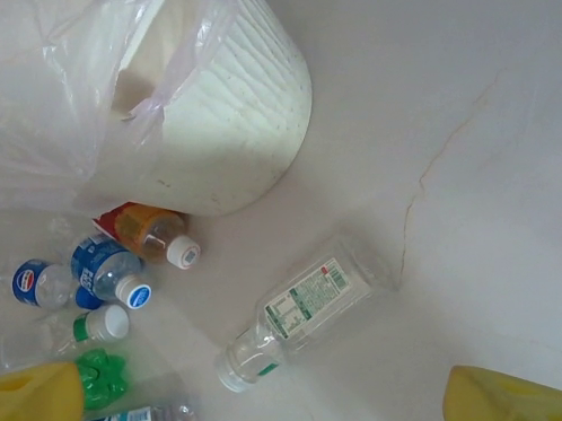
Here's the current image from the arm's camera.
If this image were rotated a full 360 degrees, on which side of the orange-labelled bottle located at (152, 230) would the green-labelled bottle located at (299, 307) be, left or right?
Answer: right
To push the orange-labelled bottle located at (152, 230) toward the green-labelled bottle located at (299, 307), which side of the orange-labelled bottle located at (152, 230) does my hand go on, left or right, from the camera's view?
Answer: left
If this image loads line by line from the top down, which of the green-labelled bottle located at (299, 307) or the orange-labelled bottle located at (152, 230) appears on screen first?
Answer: the orange-labelled bottle
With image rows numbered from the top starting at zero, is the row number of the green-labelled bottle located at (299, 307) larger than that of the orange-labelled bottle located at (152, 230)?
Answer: yes
